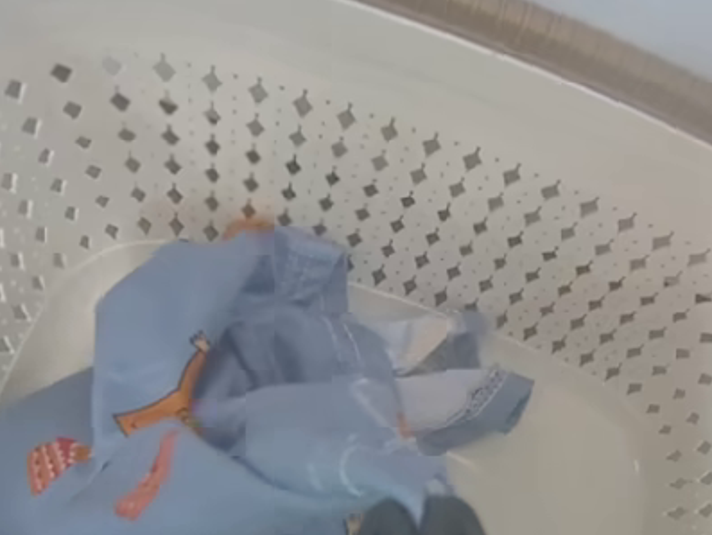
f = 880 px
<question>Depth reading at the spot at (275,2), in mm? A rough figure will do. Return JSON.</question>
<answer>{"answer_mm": 223}</answer>
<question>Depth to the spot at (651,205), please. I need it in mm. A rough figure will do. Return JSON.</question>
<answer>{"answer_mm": 249}</answer>
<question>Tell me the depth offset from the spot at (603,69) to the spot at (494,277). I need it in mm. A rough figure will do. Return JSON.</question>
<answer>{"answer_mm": 92}</answer>
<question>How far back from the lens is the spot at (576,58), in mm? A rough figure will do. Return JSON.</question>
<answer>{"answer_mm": 218}</answer>
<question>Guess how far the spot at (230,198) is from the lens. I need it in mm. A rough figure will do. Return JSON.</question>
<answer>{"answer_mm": 302}</answer>
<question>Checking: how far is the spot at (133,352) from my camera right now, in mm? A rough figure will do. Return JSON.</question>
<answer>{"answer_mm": 246}</answer>
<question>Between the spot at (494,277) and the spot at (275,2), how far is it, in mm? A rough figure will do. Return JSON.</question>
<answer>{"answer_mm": 130}</answer>
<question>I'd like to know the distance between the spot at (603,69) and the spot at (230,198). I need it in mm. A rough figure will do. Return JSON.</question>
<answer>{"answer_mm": 135}</answer>
